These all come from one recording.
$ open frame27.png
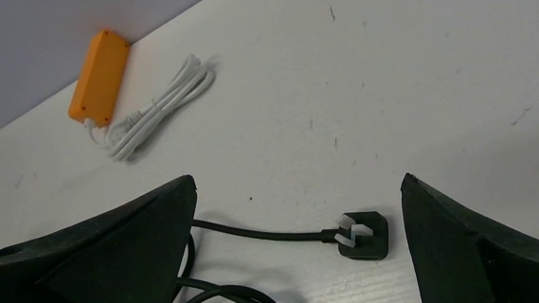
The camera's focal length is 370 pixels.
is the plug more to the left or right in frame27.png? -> Right
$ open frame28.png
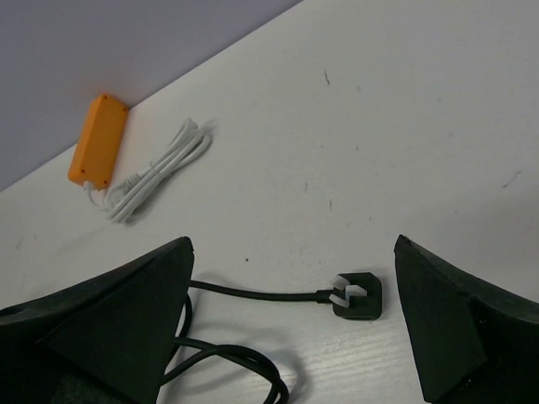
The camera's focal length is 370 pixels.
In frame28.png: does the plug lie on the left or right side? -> Right
